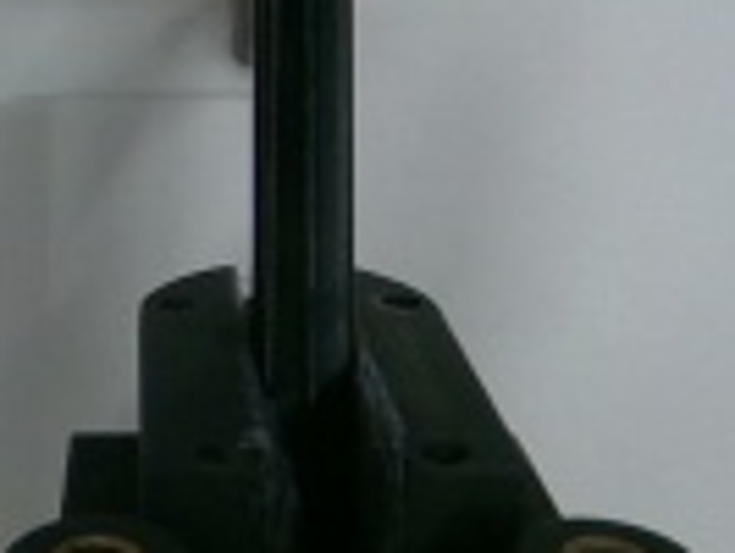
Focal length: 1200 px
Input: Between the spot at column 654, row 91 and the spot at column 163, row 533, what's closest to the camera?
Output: the spot at column 163, row 533
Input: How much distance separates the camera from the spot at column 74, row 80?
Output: about 12.5 cm
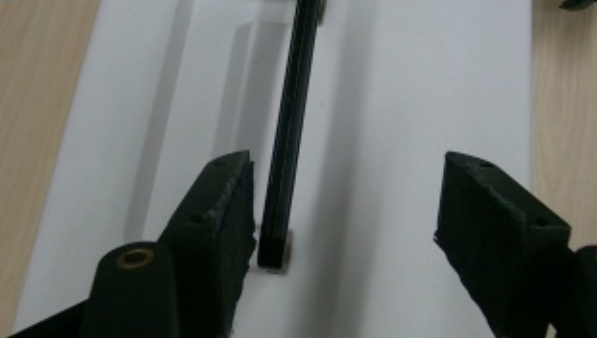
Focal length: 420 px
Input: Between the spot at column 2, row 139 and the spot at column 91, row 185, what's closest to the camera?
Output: the spot at column 91, row 185
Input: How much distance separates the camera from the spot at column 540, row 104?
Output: about 29.9 cm
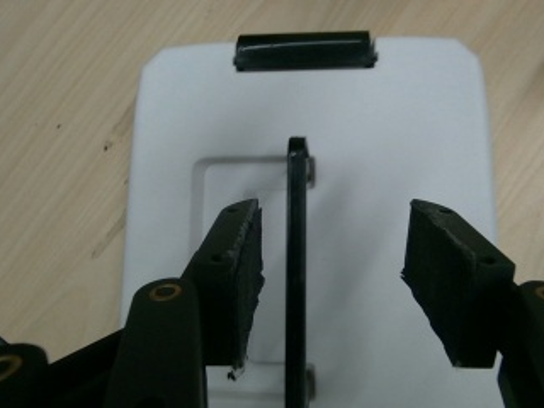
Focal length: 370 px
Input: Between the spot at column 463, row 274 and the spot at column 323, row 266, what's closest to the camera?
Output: the spot at column 463, row 274
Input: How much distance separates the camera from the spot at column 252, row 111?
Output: about 18.2 cm
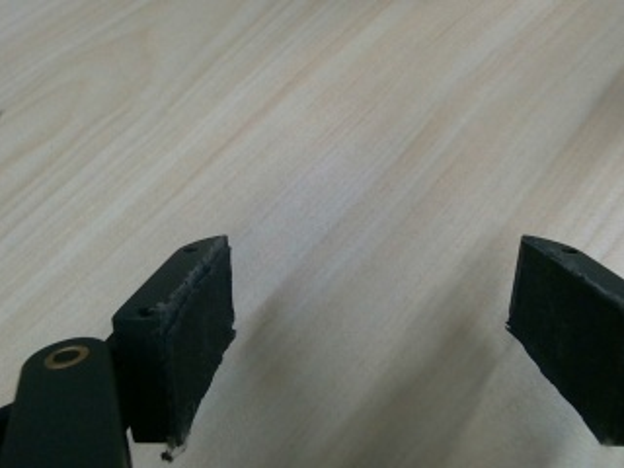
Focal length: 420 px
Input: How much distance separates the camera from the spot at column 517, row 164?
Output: about 13.0 cm
